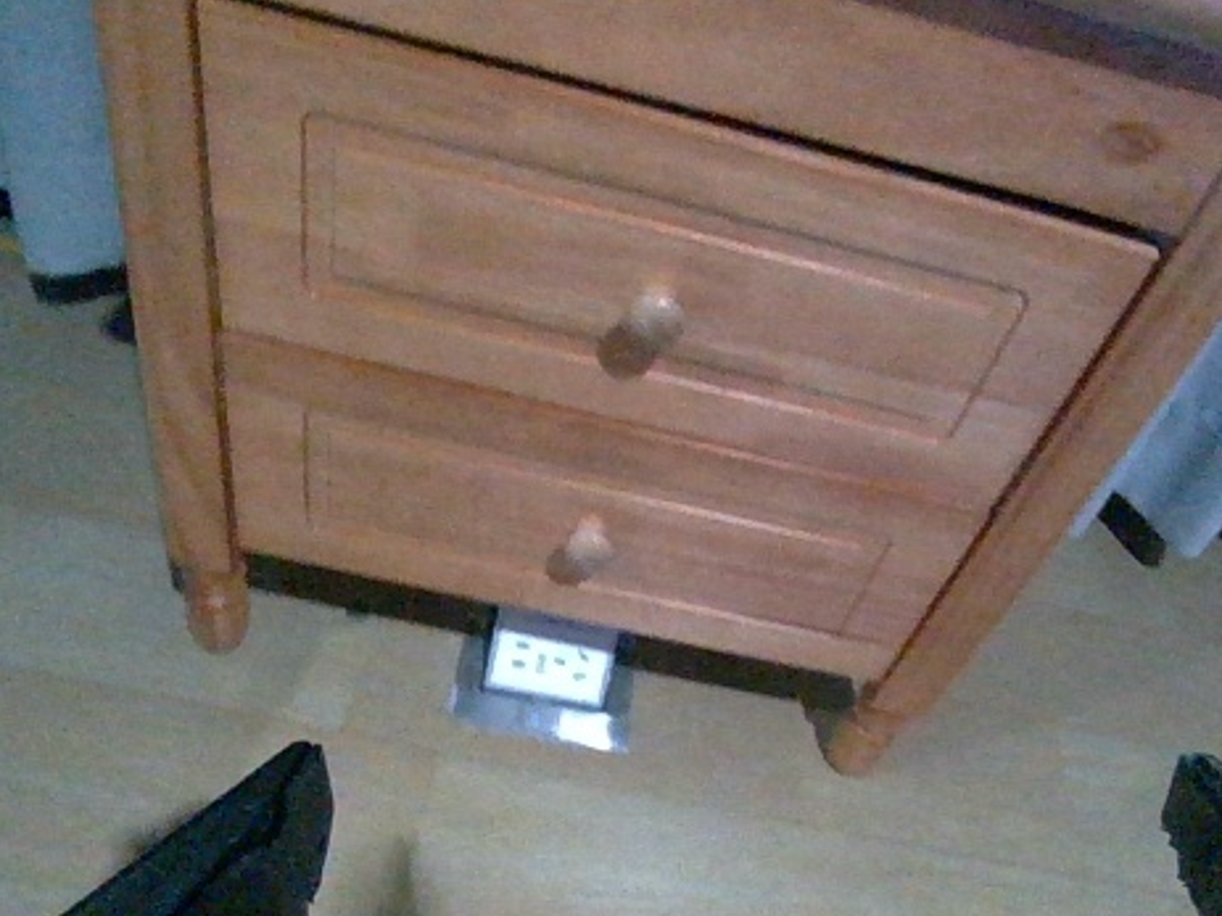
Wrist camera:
What's the camera's distance to the drawer located at (431, 212) in m? Answer: 0.411
What would a ruler say the drawer located at (431, 212) is, lengthwise in m? Answer: 0.361
